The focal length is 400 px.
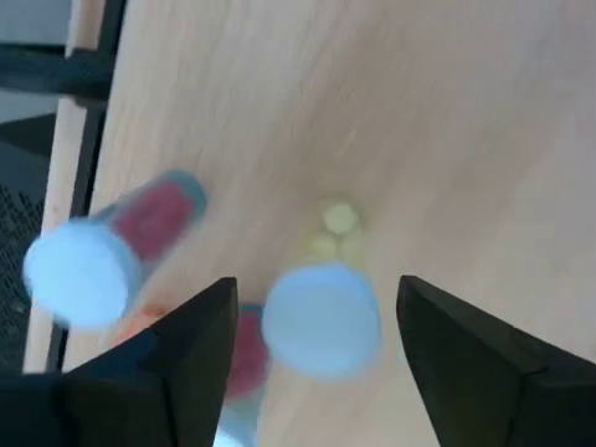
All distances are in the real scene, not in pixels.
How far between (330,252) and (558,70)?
87 mm

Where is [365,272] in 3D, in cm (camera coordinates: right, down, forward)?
(2.5, 1.8, 15.0)

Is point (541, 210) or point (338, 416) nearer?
point (541, 210)

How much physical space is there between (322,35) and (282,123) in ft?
0.096

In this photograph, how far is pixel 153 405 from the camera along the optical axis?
5.4 cm

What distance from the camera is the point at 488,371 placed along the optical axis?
0.218 ft

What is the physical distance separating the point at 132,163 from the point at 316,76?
73 mm

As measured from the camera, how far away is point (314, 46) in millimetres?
123

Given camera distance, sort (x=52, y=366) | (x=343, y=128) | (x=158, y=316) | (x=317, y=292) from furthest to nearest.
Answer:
(x=52, y=366) > (x=158, y=316) > (x=343, y=128) > (x=317, y=292)

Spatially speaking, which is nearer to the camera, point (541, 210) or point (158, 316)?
point (541, 210)

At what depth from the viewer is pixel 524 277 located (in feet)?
0.470

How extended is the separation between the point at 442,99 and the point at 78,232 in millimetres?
109

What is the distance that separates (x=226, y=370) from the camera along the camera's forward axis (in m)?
0.092

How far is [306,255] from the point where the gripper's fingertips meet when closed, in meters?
0.039

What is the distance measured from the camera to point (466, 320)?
0.252 feet

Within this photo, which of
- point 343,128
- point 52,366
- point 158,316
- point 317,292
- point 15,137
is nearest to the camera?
point 317,292

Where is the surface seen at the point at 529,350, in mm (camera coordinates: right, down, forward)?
(37, 20, 65)

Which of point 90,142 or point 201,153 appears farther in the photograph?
point 90,142

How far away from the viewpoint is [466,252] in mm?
143

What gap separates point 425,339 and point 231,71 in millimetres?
97

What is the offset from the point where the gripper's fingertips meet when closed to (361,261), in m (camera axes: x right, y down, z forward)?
(0.018, -0.005, 0.039)

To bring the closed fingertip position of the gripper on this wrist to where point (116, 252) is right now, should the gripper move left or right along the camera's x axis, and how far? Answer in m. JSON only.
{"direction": "left", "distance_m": 0.047}

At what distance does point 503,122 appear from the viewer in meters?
0.126

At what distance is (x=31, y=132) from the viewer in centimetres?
49.5

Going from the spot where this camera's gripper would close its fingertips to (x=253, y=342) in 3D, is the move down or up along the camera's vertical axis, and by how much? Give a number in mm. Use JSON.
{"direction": "down", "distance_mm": 25}

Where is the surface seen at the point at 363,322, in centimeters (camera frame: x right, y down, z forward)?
(1.4, 2.1, 8.5)

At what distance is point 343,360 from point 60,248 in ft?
0.224
